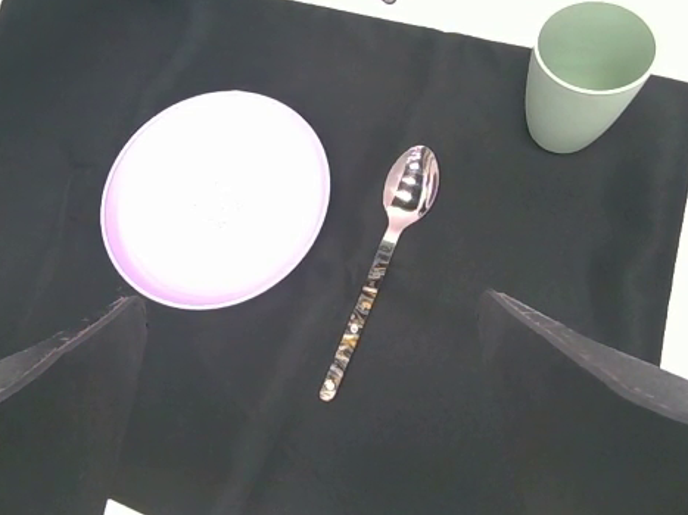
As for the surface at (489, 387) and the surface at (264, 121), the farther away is the surface at (264, 121).
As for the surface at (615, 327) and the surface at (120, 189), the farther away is the surface at (120, 189).
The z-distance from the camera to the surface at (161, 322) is 46.5 cm.
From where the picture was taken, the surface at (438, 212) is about 46.5 cm away.
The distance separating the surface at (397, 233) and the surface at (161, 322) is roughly 20.5 cm.
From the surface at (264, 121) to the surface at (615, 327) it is 32.2 cm.
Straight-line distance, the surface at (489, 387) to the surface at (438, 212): 14.1 cm.
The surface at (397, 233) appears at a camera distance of 46.2 cm.
